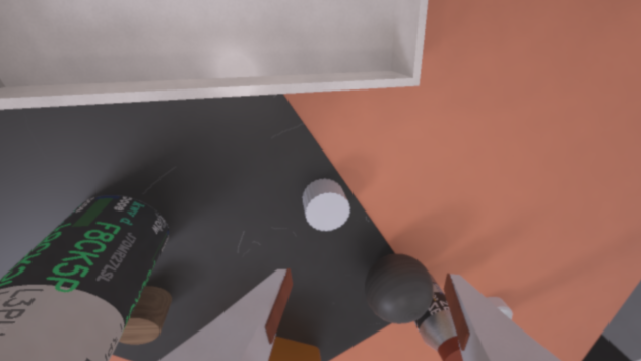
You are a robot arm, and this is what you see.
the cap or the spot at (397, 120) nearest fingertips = cap
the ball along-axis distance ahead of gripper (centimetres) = 8
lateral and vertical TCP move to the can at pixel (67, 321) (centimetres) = left by 12 and down by 1
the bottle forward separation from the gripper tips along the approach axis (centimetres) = 8
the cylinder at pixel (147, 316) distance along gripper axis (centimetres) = 4
